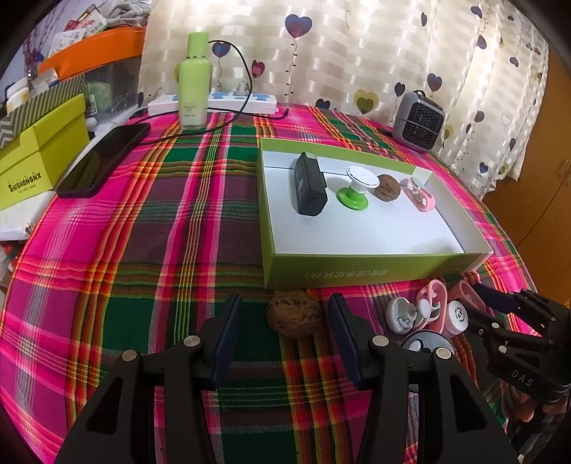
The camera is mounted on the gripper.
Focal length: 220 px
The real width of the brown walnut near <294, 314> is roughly 3cm.
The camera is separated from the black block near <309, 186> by 17cm.
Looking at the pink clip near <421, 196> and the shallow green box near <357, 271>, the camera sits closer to the shallow green box.
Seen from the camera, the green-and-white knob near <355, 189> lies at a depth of 19cm.
